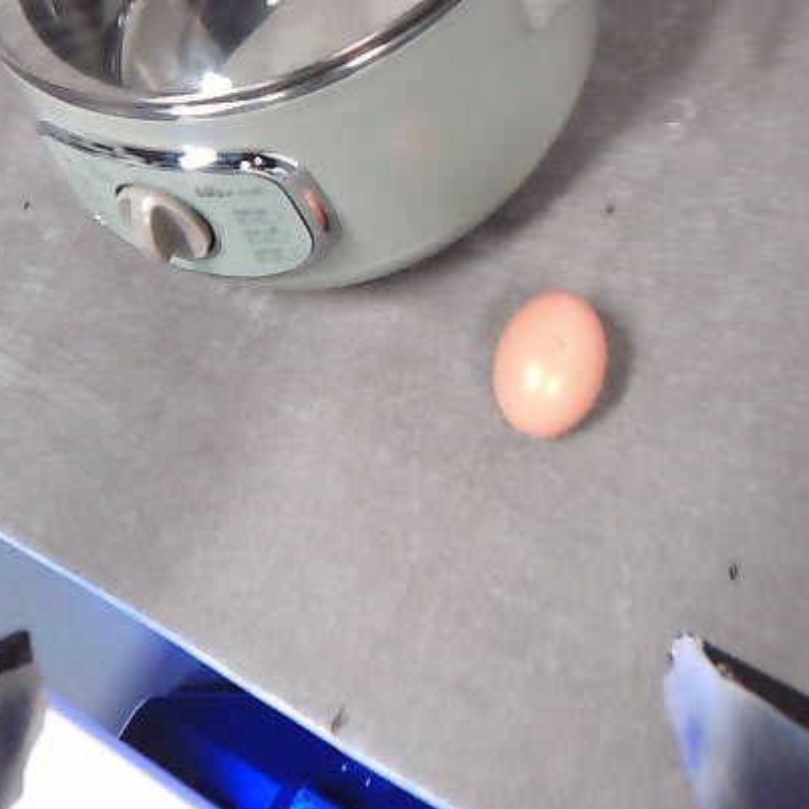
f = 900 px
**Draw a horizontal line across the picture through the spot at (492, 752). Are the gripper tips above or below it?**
above

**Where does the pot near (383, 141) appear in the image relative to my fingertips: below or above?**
above

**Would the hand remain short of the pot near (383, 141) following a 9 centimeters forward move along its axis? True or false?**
true

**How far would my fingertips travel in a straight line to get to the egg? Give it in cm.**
approximately 23.6 centimeters

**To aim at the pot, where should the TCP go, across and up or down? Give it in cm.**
right: 0.9 centimeters; up: 6.8 centimeters

